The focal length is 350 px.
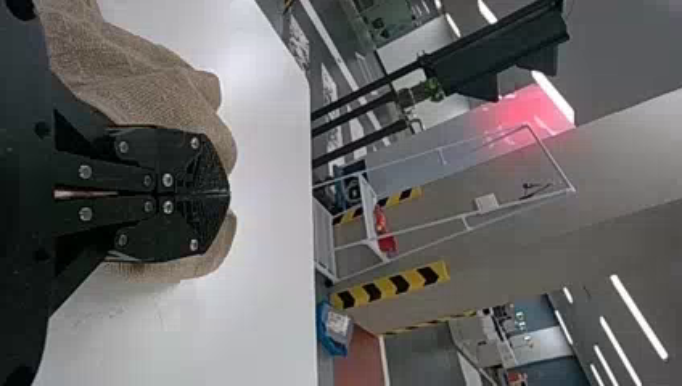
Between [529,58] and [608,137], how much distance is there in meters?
0.658

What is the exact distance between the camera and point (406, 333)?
3.693m

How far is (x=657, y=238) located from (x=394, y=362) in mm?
2142

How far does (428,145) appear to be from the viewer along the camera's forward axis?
8.789ft

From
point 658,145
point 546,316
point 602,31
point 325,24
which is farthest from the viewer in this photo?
point 546,316

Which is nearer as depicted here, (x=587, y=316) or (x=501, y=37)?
(x=501, y=37)

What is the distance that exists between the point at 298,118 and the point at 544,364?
14897 mm

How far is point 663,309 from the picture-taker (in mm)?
4130

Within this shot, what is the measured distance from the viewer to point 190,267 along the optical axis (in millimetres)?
300

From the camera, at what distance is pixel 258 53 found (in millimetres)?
687

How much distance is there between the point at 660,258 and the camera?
2.178m

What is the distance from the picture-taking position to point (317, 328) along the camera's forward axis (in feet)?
6.661

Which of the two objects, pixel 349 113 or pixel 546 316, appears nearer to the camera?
pixel 349 113

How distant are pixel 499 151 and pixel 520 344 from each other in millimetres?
13096

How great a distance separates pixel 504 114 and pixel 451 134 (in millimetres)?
395

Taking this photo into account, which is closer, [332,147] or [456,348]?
[332,147]

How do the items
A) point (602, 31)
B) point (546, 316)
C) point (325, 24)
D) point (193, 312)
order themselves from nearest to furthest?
point (193, 312), point (602, 31), point (325, 24), point (546, 316)

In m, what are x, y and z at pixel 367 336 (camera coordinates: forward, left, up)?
(2.726, -0.166, -1.138)

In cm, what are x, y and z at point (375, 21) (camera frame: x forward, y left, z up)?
(1001.0, -84.2, 489.3)

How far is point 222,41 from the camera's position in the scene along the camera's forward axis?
579 millimetres

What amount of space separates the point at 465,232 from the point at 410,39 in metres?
9.887

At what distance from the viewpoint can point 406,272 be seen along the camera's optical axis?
2177mm

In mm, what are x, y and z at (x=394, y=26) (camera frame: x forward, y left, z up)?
(10198, -1423, 4843)
